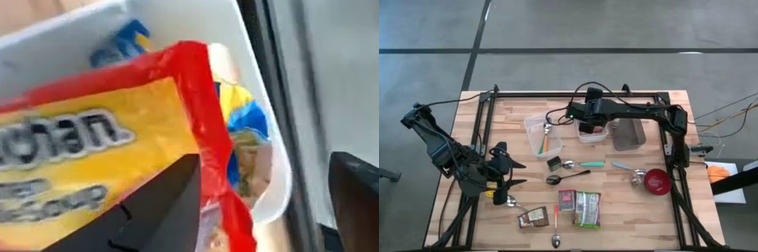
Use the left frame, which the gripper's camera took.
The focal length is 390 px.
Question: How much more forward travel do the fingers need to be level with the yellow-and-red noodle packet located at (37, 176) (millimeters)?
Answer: 15

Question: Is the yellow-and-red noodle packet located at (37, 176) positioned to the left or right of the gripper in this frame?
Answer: left

